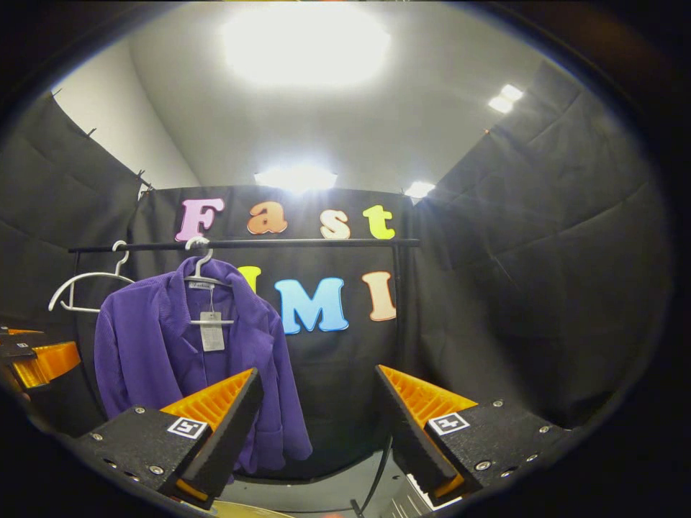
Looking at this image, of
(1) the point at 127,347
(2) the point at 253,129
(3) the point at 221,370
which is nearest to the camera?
(1) the point at 127,347

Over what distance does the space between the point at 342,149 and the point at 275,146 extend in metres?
0.802

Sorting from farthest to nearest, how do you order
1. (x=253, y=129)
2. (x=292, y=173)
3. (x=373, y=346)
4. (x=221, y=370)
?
(x=292, y=173), (x=253, y=129), (x=373, y=346), (x=221, y=370)

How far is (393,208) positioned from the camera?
1.462 meters

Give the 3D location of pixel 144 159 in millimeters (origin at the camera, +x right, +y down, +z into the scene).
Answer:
(-1904, -1149, 1395)

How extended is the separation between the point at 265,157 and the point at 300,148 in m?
0.470

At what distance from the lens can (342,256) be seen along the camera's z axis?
1.222 meters

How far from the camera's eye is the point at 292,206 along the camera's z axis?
4.277 ft

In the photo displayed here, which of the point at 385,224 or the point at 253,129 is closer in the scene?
the point at 385,224

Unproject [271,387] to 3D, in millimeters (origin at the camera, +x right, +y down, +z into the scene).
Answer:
(-146, 308, 399)

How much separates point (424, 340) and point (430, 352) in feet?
0.261

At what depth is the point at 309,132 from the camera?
217.4cm

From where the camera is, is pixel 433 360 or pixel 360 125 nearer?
pixel 433 360

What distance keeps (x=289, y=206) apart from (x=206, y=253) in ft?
3.089

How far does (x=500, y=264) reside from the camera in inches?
28.30

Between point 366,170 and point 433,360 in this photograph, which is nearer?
point 433,360

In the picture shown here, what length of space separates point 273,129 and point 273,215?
1.562 metres

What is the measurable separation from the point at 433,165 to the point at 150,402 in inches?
142.00

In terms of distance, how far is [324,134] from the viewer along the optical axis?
223.9cm

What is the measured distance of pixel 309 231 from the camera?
125.9 cm

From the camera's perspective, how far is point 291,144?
2336 millimetres

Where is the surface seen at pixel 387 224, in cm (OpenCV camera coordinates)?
(26.2, -24.2, 139.1)

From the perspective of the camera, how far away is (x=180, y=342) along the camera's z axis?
0.303 meters
